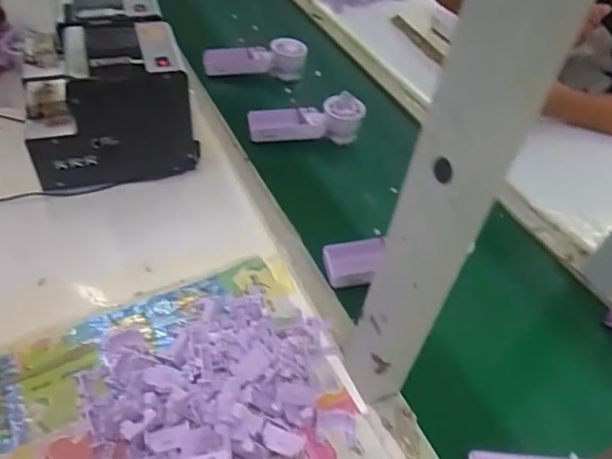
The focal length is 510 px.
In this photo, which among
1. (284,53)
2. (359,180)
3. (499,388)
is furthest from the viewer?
(284,53)

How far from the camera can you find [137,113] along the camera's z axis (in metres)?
0.601

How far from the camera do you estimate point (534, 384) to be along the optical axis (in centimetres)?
68.2

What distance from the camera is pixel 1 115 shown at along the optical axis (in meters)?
0.726

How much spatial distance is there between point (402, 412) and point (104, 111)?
456 mm

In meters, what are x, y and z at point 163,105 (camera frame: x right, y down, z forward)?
(-0.170, -0.148, 0.607)

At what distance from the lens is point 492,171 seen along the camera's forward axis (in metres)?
0.290

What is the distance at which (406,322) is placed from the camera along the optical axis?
398 millimetres

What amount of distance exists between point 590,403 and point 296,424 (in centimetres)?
43.2

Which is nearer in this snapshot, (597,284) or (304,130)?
(597,284)

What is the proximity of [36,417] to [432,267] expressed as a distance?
353 mm

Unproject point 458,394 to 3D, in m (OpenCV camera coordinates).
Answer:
(0.215, 0.231, 0.717)

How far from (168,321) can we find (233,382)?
12.3cm

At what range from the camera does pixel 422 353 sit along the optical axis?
28.45 inches

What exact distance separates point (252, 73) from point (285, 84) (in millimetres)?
63

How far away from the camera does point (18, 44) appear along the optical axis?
0.784m

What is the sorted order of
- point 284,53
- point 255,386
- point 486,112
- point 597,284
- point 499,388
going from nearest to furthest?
1. point 486,112
2. point 255,386
3. point 597,284
4. point 499,388
5. point 284,53

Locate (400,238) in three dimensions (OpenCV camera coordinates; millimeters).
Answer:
(63, 6, 341)

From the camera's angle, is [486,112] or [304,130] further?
[304,130]

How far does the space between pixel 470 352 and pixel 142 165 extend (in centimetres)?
50.5

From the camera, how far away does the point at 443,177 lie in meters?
0.289

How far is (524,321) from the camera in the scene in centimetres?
67.9

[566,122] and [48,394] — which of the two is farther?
[566,122]
